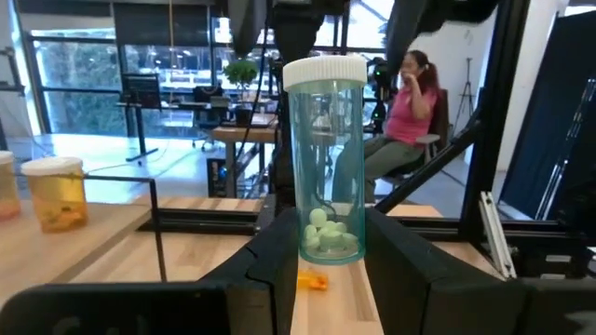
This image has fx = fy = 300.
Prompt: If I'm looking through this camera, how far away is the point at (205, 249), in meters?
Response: 0.542 meters

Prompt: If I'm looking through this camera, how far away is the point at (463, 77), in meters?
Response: 4.489 meters

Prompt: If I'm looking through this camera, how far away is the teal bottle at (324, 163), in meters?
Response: 0.099 meters

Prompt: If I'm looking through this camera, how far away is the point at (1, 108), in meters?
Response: 3.424 meters

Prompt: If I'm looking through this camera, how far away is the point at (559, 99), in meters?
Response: 2.520 meters

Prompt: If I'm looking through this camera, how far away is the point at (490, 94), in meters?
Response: 0.519 meters

